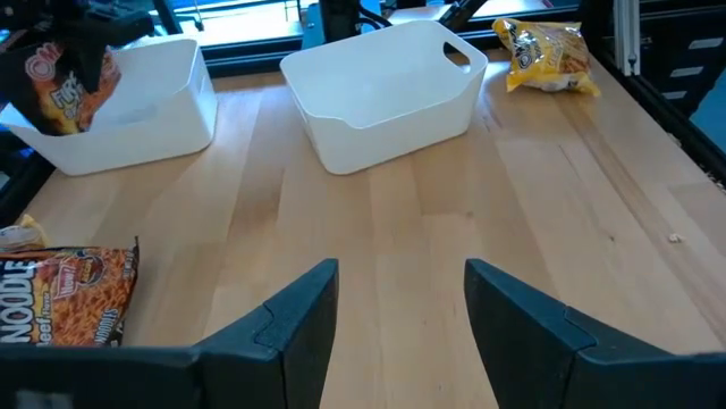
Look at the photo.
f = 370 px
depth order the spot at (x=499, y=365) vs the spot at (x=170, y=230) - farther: The spot at (x=170, y=230)
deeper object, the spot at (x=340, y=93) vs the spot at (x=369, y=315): The spot at (x=340, y=93)
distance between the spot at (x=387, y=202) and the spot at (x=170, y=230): 218 millimeters
